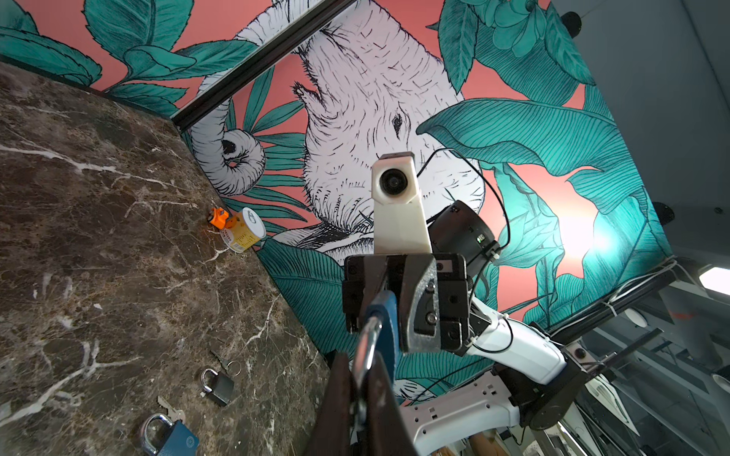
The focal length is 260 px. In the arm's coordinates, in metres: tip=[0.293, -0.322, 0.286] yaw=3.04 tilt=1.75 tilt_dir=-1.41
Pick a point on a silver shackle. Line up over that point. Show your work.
Silver shackle: pixel (369, 343)
Where the gripper would land: below the image
Error right in the image ~ -0.005 m
Error up in the image ~ -0.002 m
Image right, in the arm's axes = (cos(yaw), sin(yaw)) = (cos(3.04), sin(3.04)) = (-0.995, 0.101)
Image up, in the arm's axes = (-sin(yaw), cos(yaw)) = (-0.101, -0.995)
Move = error right * image right + error up * image up = -0.005 * (-0.995, 0.101) + (-0.002) * (-0.101, -0.995) = (0.005, 0.001) m
Target = tip + move = (0.293, -0.322) + (0.005, 0.001) = (0.298, -0.321) m
Length of the move = sqrt(0.005**2 + 0.001**2) = 0.005 m
Lined up before the move (within 0.02 m)? 0.005 < 0.02, so yes
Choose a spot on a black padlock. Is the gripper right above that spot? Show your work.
Black padlock: pixel (217, 387)
Where the gripper would land: below the image
Error right in the image ~ 0.050 m
Error up in the image ~ 0.225 m
Image right, in the arm's axes = (cos(yaw), sin(yaw)) = (cos(3.04), sin(3.04)) = (-0.995, 0.101)
Image up, in the arm's axes = (-sin(yaw), cos(yaw)) = (-0.101, -0.995)
Move = error right * image right + error up * image up = 0.050 * (-0.995, 0.101) + 0.225 * (-0.101, -0.995) = (-0.072, -0.219) m
Target = tip + move = (0.293, -0.322) + (-0.072, -0.219) = (0.221, -0.541) m
Length of the move = sqrt((-0.072)**2 + (-0.219)**2) = 0.231 m
Lined up (within 0.02 m)? 0.231 >= 0.02, so no
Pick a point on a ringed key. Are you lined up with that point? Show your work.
Ringed key: pixel (229, 363)
Where the gripper would land: below the image
Error right in the image ~ 0.049 m
Error up in the image ~ 0.273 m
Image right, in the arm's axes = (cos(yaw), sin(yaw)) = (cos(3.04), sin(3.04)) = (-0.995, 0.101)
Image up, in the arm's axes = (-sin(yaw), cos(yaw)) = (-0.101, -0.995)
Move = error right * image right + error up * image up = 0.049 * (-0.995, 0.101) + 0.273 * (-0.101, -0.995) = (-0.076, -0.267) m
Target = tip + move = (0.293, -0.322) + (-0.076, -0.267) = (0.217, -0.589) m
Length of the move = sqrt((-0.076)**2 + (-0.267)**2) = 0.278 m
Lined up (within 0.02 m)? 0.278 >= 0.02, so no
